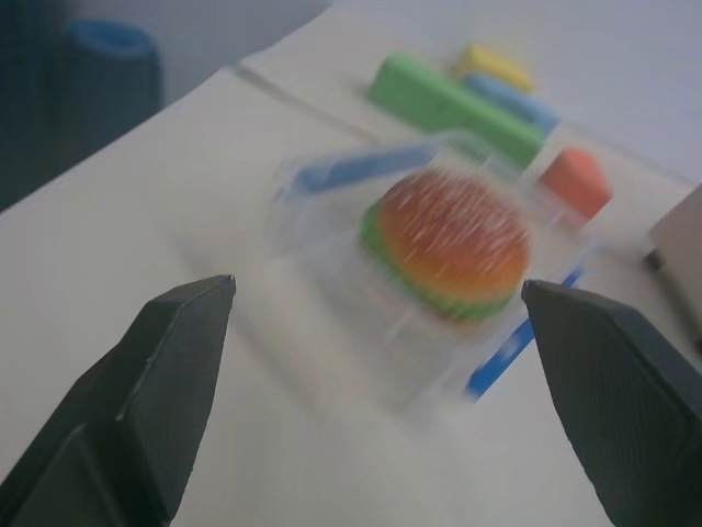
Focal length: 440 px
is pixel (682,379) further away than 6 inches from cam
no
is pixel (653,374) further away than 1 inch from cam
yes
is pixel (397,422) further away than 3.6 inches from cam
yes
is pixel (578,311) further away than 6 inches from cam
no
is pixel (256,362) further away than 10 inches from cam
no
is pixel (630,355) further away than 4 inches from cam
no
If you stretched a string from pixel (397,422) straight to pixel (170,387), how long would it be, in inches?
The 3D distance between pixel (397,422) and pixel (170,387) comes to 5.2 inches.
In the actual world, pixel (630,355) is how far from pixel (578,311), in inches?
The distance of pixel (630,355) from pixel (578,311) is about 0.6 inches.
